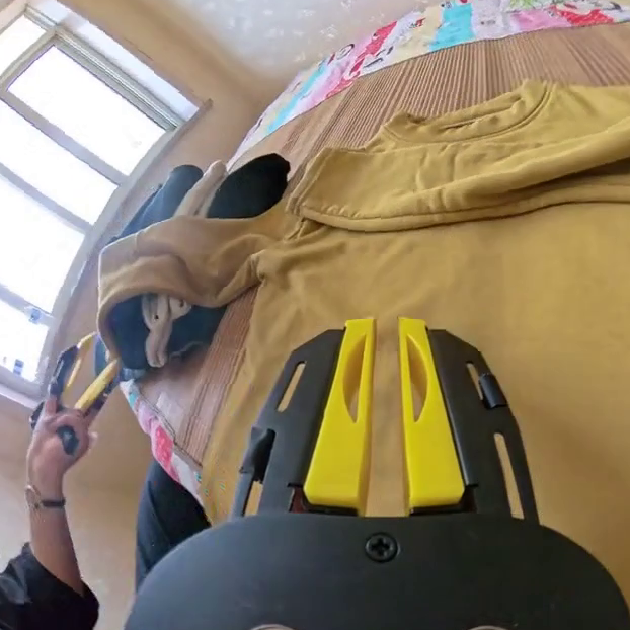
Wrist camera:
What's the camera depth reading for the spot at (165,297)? 43.9 cm
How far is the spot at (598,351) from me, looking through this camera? 12.1 cm
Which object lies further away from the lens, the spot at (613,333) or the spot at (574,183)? The spot at (574,183)
